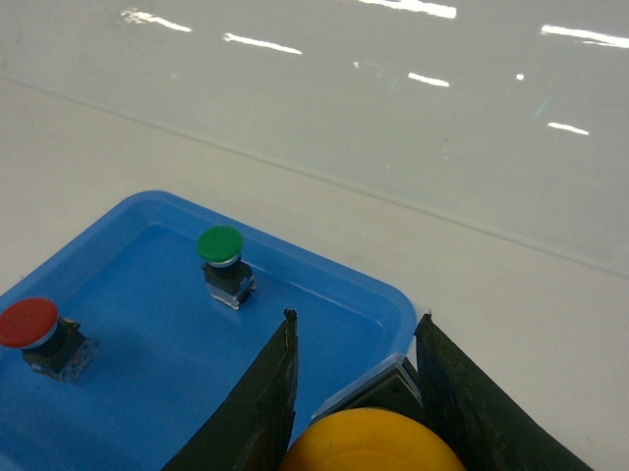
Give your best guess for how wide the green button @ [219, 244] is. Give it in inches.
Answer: about 1.4in
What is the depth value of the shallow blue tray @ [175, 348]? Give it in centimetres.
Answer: about 33.6cm
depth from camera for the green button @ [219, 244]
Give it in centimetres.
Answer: about 31.5cm
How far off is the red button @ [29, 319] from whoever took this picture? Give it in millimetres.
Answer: about 270mm
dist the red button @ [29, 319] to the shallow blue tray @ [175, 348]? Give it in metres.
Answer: about 0.107m
